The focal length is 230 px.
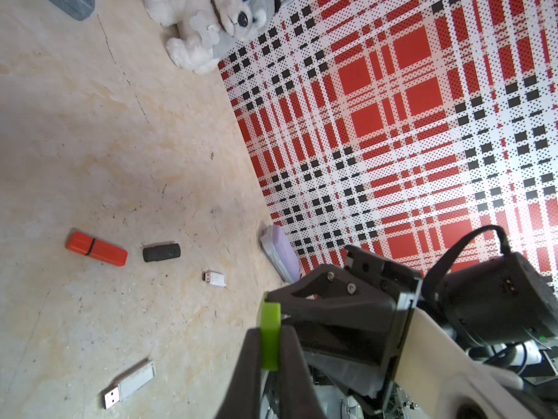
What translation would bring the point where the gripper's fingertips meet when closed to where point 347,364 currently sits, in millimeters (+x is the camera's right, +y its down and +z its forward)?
(48, 43, 57)

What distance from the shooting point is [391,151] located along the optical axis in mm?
670

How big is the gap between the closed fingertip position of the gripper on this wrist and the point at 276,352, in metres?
0.006

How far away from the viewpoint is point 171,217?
349 millimetres

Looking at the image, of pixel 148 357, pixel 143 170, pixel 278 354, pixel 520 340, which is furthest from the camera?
pixel 143 170

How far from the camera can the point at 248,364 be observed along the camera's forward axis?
7.3cm

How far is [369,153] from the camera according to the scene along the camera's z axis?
2.246 feet

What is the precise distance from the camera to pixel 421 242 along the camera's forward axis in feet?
2.33

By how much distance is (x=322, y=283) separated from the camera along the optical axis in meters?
0.19

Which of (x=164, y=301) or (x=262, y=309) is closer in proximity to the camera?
(x=262, y=309)

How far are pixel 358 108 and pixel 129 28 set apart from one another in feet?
1.80

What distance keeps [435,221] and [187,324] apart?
26.95 inches

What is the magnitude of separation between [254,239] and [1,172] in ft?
1.45

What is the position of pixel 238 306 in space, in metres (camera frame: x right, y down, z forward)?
(-0.078, 0.173, 0.447)

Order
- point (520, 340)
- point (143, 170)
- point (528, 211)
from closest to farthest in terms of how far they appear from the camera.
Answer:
point (520, 340)
point (143, 170)
point (528, 211)

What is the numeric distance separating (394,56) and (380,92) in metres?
0.08

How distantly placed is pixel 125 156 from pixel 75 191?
0.264ft

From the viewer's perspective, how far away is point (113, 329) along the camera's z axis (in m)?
0.24

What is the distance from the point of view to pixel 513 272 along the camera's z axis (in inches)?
7.12

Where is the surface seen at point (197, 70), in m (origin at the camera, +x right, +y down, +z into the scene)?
(-0.180, -0.284, 0.505)

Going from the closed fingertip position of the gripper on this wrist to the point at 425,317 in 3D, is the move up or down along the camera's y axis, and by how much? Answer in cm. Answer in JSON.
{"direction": "down", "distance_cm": 1.9}

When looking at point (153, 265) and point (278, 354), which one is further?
point (153, 265)

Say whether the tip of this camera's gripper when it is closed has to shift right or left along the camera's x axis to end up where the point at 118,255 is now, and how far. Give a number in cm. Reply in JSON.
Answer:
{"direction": "left", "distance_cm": 17.4}

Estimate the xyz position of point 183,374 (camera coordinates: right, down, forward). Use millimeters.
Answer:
(-124, 199, 299)

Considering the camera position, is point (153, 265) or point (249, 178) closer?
point (153, 265)

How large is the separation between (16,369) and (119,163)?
0.21 m

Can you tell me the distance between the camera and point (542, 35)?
53.9 centimetres
